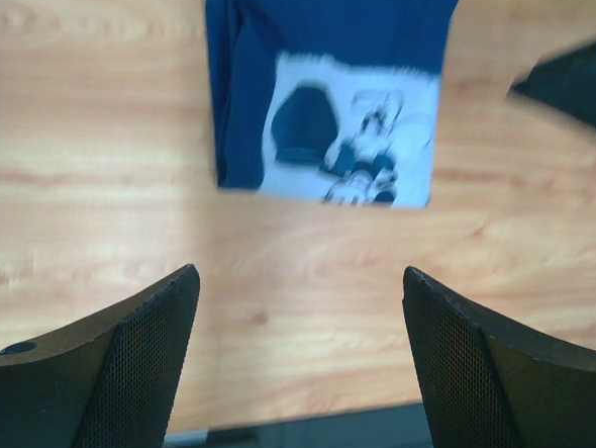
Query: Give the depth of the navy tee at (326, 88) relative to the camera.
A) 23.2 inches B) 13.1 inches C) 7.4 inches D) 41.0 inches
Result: B)
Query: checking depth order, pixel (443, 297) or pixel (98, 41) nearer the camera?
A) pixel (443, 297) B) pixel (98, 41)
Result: A)
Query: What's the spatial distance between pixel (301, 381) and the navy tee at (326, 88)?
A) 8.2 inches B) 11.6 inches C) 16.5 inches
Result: B)
